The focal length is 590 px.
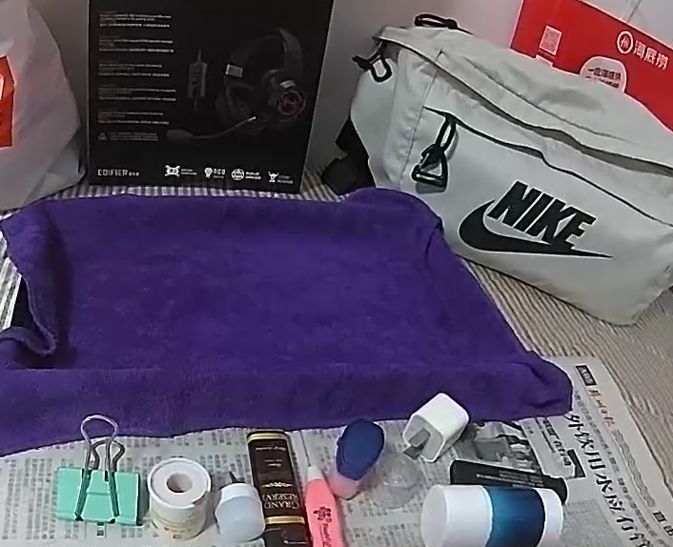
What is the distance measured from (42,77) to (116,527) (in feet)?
1.164

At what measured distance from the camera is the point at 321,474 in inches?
11.76

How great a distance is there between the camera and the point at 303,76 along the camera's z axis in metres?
0.528

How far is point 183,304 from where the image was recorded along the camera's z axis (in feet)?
1.311

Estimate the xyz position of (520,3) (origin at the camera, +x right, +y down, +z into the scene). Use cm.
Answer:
(23.3, -32.8, 62.7)

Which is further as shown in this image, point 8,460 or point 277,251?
point 277,251

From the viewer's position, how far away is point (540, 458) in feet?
1.190

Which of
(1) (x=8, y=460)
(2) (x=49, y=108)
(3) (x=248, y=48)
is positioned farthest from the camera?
(3) (x=248, y=48)

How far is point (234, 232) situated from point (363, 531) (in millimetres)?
275

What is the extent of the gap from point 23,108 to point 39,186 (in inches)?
3.91

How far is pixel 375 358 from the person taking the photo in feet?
1.303

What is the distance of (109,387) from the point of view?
28.6 cm

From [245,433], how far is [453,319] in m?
0.205

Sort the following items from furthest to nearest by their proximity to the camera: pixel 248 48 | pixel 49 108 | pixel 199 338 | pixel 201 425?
pixel 248 48, pixel 49 108, pixel 199 338, pixel 201 425

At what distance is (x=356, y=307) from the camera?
0.442 meters

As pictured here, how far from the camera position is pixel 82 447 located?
0.937 feet

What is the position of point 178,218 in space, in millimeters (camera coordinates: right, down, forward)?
(-125, -46, 461)

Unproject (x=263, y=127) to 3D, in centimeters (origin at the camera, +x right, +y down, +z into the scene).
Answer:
(-6.3, -14.1, 54.7)

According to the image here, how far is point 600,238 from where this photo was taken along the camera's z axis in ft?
1.662

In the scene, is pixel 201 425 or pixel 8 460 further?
pixel 201 425

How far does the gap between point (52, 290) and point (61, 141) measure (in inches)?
7.61

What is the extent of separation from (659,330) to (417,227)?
0.997ft
